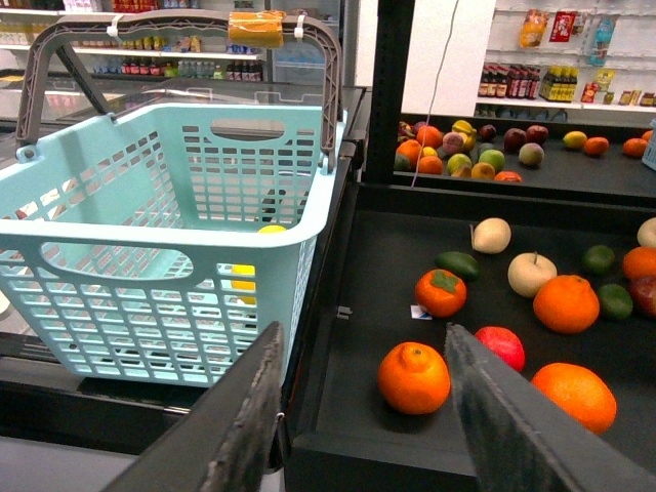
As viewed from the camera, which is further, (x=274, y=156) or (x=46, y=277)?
(x=274, y=156)

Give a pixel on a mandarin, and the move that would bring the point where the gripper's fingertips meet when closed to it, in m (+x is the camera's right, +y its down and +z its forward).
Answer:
(413, 375), offset (0.096, 0.131, 0.393)

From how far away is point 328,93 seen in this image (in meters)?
0.324

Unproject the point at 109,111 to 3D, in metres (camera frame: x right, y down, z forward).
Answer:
(-0.245, -0.156, 0.455)

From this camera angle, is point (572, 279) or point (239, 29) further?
point (572, 279)

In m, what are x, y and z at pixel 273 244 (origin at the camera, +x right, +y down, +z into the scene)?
(-0.031, -0.003, 0.233)

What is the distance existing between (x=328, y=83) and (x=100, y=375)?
0.319m

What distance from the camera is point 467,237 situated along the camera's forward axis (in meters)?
0.936

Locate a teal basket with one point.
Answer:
(165, 237)

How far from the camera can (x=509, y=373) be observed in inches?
3.14

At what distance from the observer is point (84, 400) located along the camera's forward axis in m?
0.362

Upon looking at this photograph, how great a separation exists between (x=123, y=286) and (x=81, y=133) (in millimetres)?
219

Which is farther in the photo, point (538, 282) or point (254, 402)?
point (538, 282)

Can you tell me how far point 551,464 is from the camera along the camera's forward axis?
6.1 cm

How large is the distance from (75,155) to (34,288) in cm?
16.1

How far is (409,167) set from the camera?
1246mm

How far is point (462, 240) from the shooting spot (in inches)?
36.47

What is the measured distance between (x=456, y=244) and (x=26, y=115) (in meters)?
0.789

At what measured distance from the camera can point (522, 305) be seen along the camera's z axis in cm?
74.0
